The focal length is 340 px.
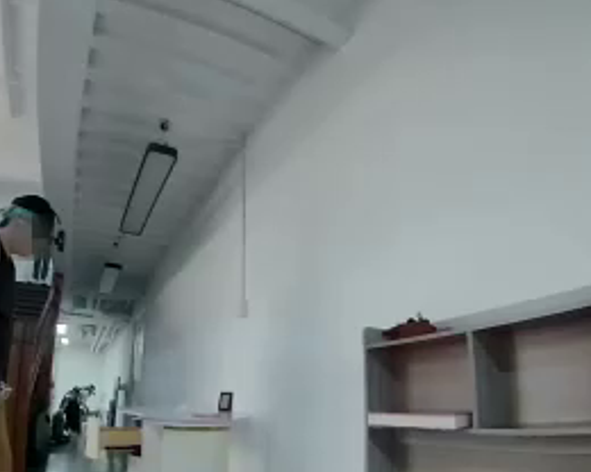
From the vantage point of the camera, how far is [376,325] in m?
1.11

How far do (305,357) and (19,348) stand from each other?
2.00 m

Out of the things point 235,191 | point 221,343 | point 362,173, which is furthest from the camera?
point 235,191

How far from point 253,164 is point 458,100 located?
1480 mm

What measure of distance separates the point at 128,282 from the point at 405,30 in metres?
4.04

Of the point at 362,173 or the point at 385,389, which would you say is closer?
the point at 385,389

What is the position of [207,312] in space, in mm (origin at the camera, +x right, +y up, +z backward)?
(-631, -545, -2391)

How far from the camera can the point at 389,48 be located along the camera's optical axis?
1.39 metres

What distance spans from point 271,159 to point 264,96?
1.590 ft

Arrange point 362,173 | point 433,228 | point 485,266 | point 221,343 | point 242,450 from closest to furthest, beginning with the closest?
1. point 485,266
2. point 433,228
3. point 362,173
4. point 242,450
5. point 221,343

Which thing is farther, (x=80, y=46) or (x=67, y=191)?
(x=67, y=191)

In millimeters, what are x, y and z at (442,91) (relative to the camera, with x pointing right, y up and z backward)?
(480, 477, -1124)

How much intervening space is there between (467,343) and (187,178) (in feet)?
8.65

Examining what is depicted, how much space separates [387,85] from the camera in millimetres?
1363

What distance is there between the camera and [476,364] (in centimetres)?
66.9

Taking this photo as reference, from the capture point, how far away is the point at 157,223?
354.2cm

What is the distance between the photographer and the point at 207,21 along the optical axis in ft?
5.74

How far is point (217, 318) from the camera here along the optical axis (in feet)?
7.30

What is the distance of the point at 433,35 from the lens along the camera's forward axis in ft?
3.95

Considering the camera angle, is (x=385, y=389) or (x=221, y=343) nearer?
(x=385, y=389)

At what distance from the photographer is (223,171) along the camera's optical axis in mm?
2822

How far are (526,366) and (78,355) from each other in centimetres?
450.3

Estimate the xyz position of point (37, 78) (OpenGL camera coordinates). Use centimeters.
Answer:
(-140.6, 100.2, -162.4)
